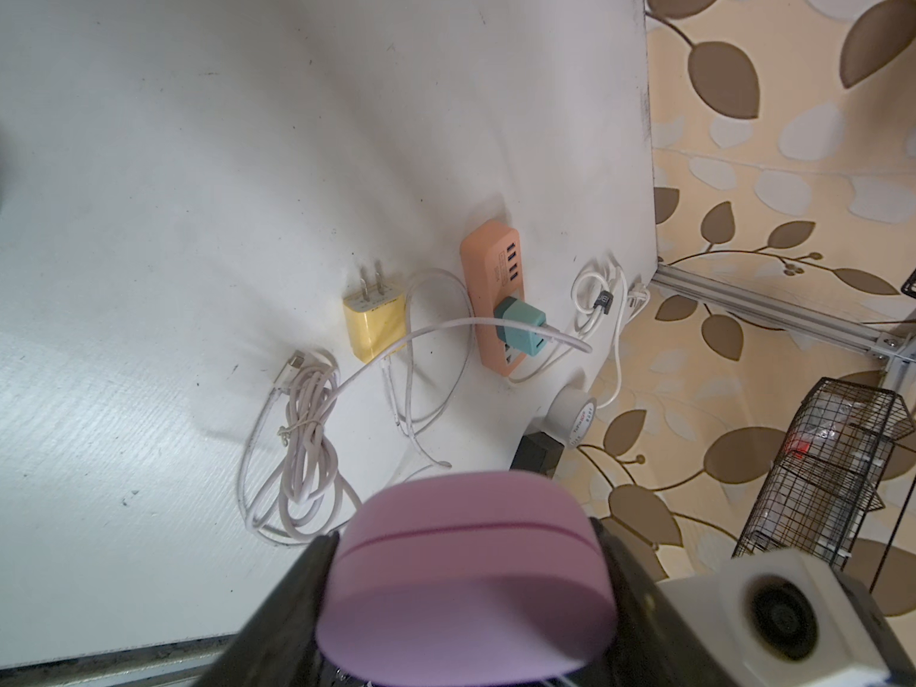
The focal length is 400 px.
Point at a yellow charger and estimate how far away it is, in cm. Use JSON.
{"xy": [375, 308], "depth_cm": 27.7}
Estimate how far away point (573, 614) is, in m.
0.075
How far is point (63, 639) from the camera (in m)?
0.227
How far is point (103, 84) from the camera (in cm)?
16.3
